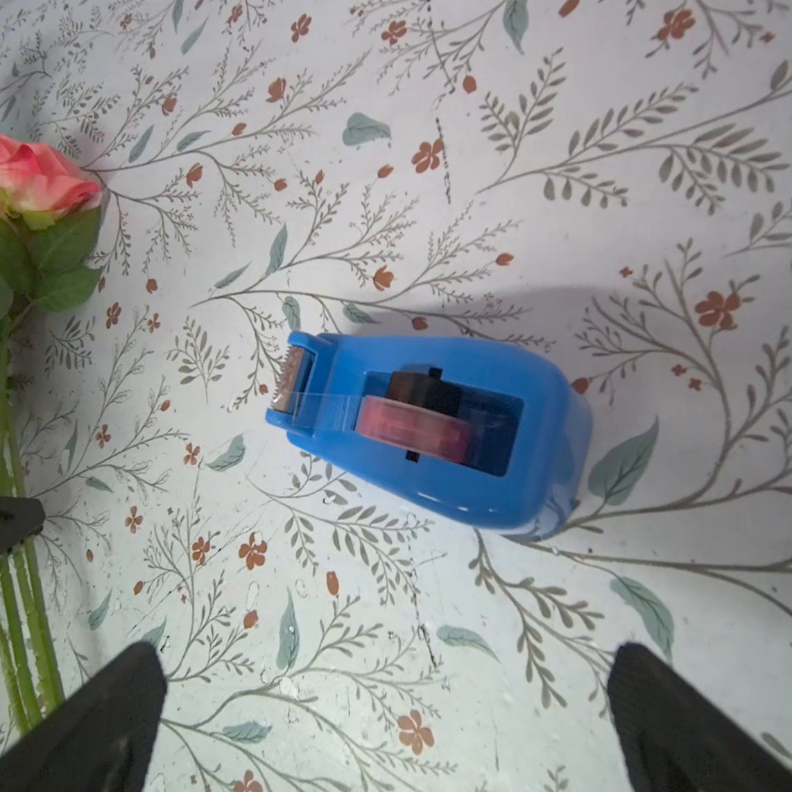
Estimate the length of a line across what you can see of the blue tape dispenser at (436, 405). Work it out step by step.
Actual span ≈ 5.2 cm
Edges: (408, 500), (457, 338)
Span in pixels = √((457 − 408)² + (500 − 338)²) = 169 px
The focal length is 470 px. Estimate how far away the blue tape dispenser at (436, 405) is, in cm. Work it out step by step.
Distance = focal length × actual span ÷ span in pixels = 470 × 5.2 ÷ 169 = 14.5 cm
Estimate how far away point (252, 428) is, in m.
0.25
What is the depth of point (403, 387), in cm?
15.2
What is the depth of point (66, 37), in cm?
44.2
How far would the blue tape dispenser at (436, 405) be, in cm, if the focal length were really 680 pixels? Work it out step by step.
Distance = focal length × actual span ÷ span in pixels = 680 × 5.2 ÷ 169 = 20.9 cm
